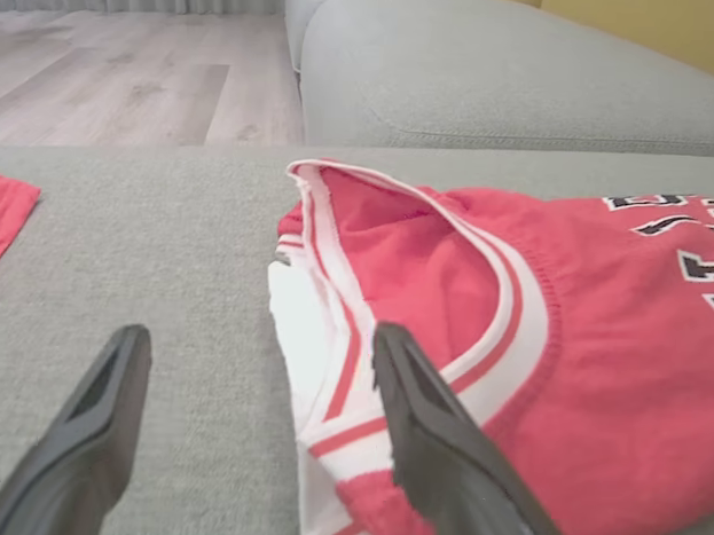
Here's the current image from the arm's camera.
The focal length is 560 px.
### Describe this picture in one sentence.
Two dark gripper fingers are open over a grey fabric surface where a red jersey with white trim and black-and-white lettering lies, with a bit of another red item at the left edge and a wood-look floor behind.

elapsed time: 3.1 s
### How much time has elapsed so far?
3.1 s have elapsed.

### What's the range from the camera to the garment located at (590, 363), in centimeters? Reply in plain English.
It's about 18.0 cm away.

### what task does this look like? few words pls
Probably picking up or folding clothes

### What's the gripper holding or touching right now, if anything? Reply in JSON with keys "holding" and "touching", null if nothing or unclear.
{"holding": null, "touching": null}

